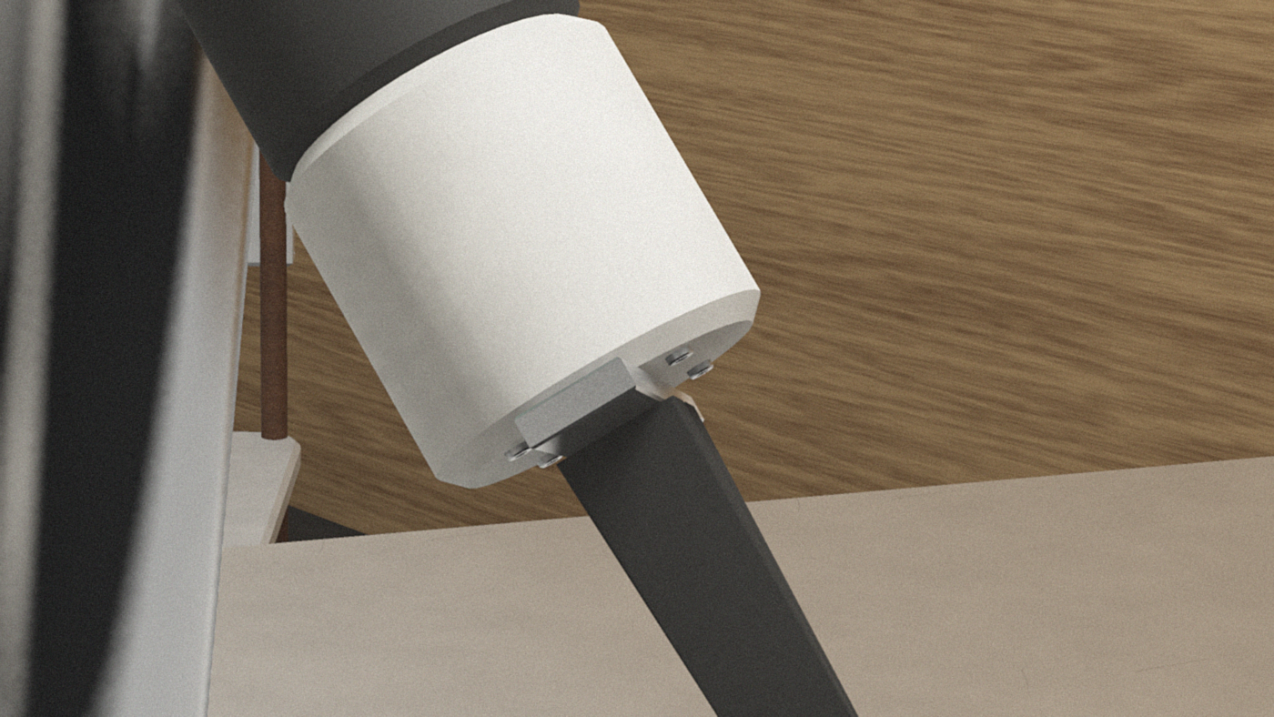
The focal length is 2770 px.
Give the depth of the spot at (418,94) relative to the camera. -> 0.46 metres
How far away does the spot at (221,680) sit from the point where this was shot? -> 1.33 metres
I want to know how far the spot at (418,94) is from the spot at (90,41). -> 0.16 metres
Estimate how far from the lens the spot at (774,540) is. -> 1.56 metres
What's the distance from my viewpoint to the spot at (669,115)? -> 3.48 metres
